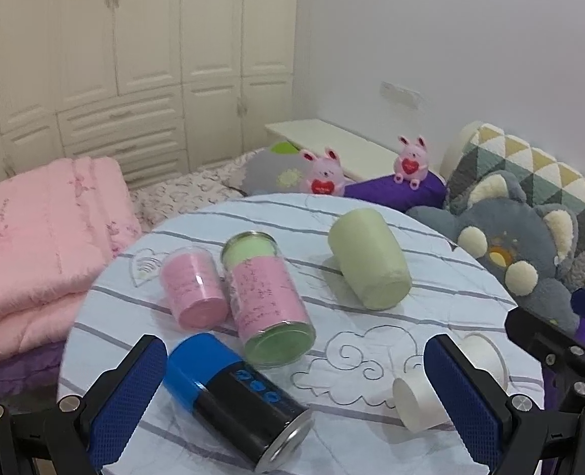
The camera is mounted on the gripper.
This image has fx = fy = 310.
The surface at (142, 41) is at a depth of 1.4 meters.
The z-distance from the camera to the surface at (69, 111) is 1.3 meters.
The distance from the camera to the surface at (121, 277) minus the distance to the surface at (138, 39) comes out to -1.0 meters.
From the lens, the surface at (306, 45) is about 1.8 meters away.
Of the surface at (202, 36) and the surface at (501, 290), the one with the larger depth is the surface at (202, 36).
